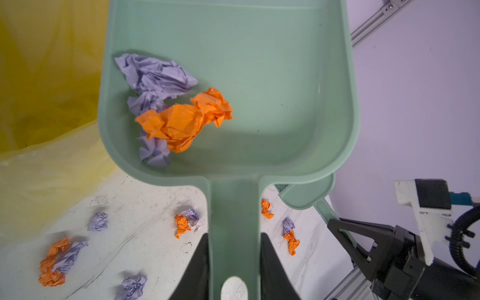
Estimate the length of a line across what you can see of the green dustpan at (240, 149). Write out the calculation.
Physical size: about 12.5 cm
Edge pixels: (106, 149), (351, 149)
Size in the image = 351 - 106 = 245 px
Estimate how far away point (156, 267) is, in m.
0.33
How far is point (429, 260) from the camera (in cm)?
19.5
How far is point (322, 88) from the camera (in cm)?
13.0
